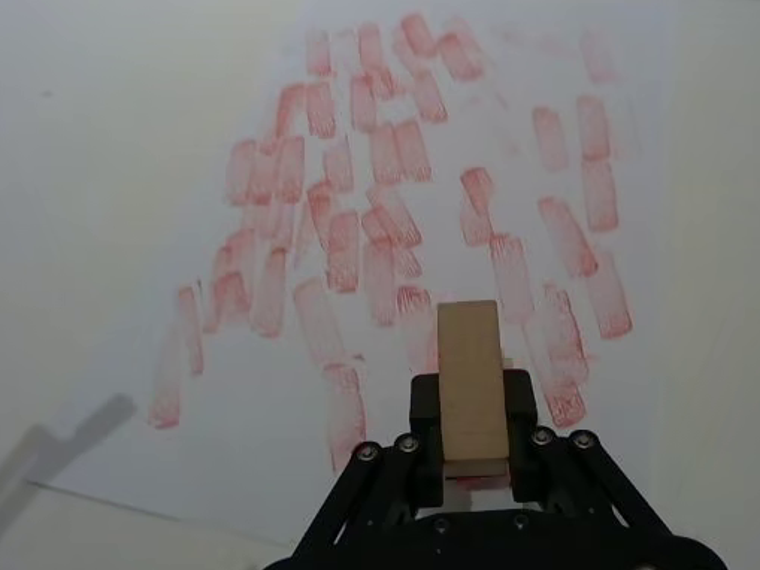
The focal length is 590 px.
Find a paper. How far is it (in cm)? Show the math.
Location: (445, 145)
Endpoints: (162, 250), (657, 277)
Size in pixels = sqrt((657 - 162)^2 + (277 - 250)^2) = 496 px
True size ≈ 21.0 cm
Distance from the camera = focal length * true size / size in pixels = 590 * 21.0 / 496 = 25.0 cm
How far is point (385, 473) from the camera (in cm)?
14.0
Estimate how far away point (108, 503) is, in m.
0.199
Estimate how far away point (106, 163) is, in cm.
29.2
